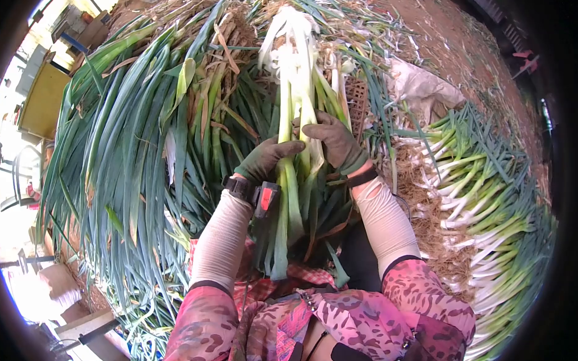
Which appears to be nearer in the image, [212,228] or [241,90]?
[212,228]

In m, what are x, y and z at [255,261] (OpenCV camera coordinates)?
(-0.070, 0.176, 0.379)

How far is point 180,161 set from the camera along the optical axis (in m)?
0.413

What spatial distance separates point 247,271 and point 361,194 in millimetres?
278

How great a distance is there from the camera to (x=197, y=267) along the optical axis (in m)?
0.267

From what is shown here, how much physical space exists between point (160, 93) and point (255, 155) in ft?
0.925

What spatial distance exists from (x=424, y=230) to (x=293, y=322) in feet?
2.353

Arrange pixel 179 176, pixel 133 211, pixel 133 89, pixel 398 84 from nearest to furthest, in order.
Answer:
1. pixel 133 89
2. pixel 133 211
3. pixel 179 176
4. pixel 398 84

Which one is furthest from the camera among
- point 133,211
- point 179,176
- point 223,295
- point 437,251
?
point 437,251

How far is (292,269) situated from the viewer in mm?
408

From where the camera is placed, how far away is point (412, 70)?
2.643 feet

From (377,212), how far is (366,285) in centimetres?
21.3

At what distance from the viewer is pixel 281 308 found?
0.837 ft

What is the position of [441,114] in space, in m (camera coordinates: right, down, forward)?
(1.045, -0.427, 0.910)

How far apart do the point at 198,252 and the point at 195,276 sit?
44 mm

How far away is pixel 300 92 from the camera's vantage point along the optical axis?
0.355 meters

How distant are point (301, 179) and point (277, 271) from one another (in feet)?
0.664

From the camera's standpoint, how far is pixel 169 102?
34.2cm

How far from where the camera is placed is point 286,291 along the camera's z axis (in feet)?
1.339

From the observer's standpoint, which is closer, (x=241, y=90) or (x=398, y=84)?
(x=241, y=90)

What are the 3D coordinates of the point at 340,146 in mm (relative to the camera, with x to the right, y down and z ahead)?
(92, -59, 321)

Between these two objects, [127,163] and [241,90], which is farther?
[241,90]

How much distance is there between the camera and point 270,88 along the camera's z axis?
0.623m
